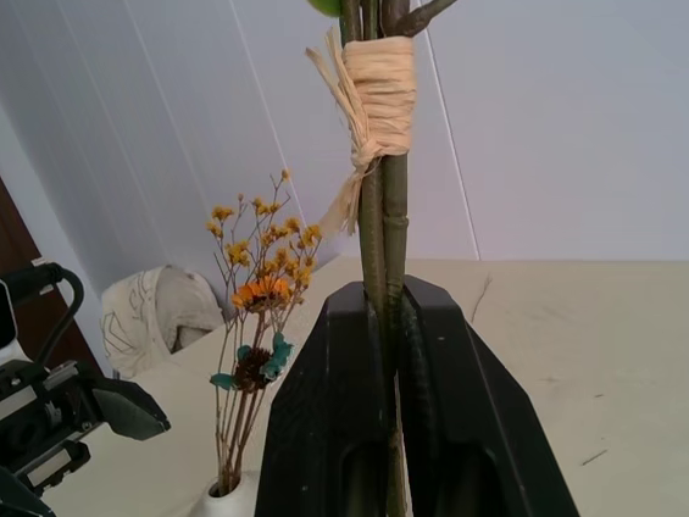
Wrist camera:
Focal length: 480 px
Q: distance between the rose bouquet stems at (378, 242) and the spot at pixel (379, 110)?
Approximately 22 millimeters
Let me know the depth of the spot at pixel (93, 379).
Approximately 258 millimeters
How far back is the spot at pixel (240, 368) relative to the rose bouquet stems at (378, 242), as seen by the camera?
Approximately 210 millimeters
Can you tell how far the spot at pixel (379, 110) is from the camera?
Approximately 82 millimeters
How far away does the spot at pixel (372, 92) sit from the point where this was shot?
Approximately 81 millimeters
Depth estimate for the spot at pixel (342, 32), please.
Approximately 81 millimeters
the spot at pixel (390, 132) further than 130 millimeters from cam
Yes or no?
No
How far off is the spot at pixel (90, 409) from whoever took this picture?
Approximately 254 millimeters
